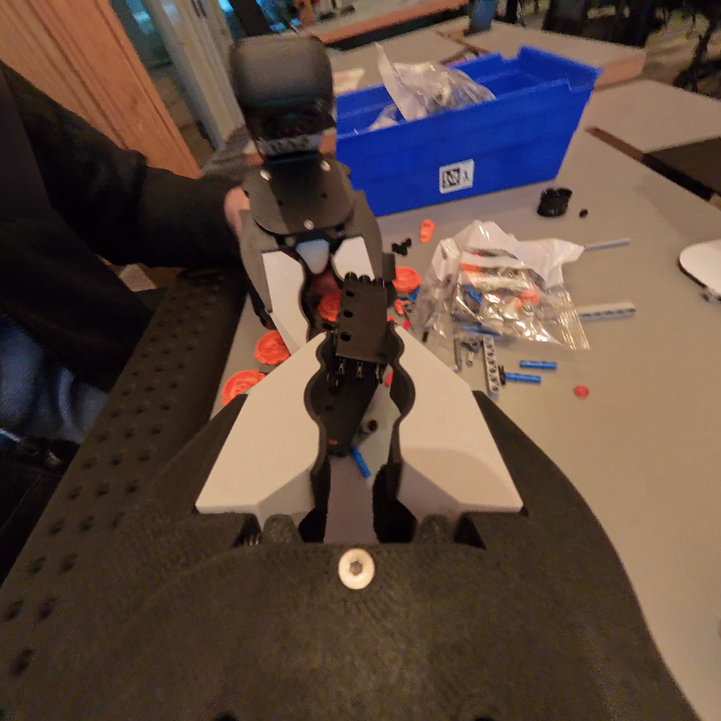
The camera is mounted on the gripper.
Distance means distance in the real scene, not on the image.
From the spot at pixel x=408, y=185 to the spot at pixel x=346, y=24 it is 63.7 in.
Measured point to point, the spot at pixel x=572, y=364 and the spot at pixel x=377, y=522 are 7.1 in apart.
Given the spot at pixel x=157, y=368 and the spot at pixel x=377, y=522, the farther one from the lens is the spot at pixel x=157, y=368.
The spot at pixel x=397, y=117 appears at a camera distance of 18.8 in.
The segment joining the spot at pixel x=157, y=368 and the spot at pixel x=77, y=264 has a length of 4.9 in.
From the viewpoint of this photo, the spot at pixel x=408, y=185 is 15.1 in away.
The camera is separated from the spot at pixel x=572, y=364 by 8.9 in.
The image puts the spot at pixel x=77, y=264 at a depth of 11.2 in.
